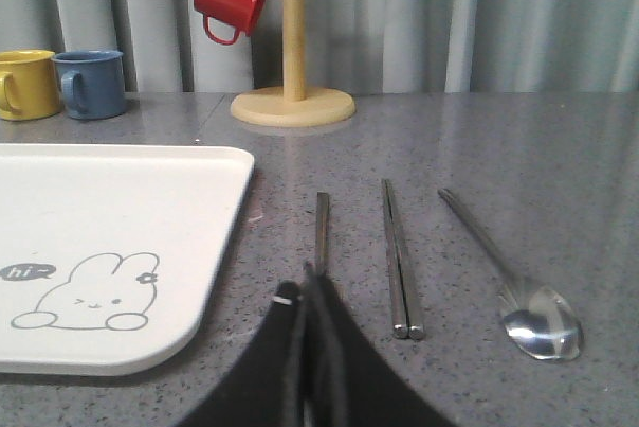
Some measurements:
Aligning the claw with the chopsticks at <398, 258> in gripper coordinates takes 6 centimetres right and 8 centimetres down.
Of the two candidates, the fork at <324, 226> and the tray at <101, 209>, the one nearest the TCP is the fork.
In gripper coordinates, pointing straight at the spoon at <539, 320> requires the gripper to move down.
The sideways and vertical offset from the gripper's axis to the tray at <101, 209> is 15 centimetres left and 8 centimetres down.
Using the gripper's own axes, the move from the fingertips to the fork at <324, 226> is 1 centimetre right, 8 centimetres down and 22 centimetres forward.
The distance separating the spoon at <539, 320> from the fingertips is 18 centimetres.
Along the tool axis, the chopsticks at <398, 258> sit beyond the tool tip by 18 centimetres.
